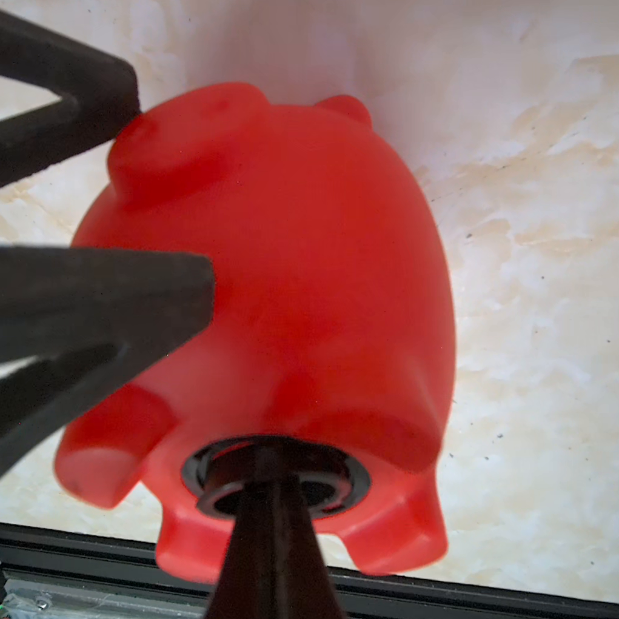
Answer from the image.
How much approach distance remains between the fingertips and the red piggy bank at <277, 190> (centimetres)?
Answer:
1.4
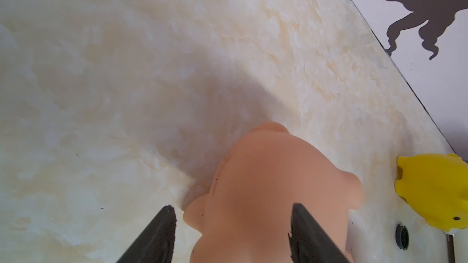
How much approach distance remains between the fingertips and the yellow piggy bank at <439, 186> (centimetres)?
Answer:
16.8
